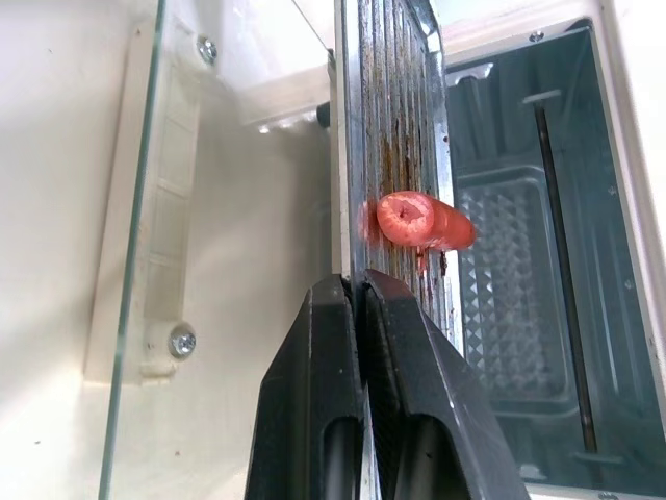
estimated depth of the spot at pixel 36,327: 0.125 metres
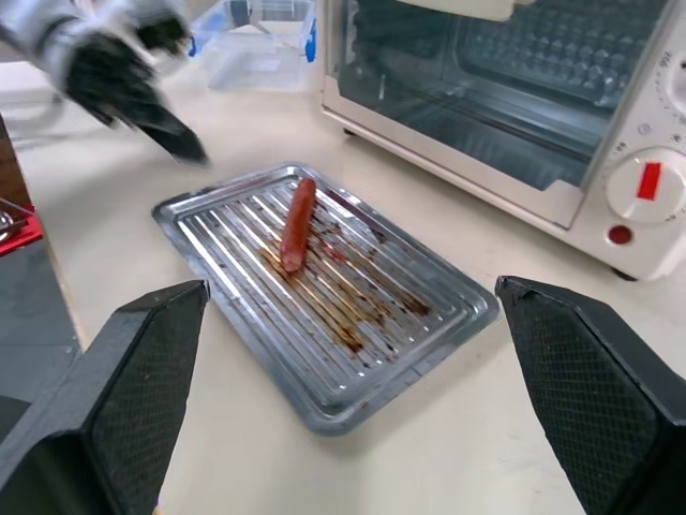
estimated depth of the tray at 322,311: 0.262 metres
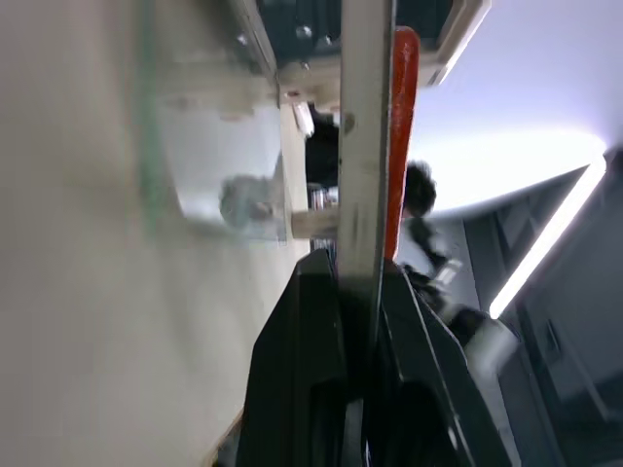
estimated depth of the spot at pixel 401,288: 0.071 metres
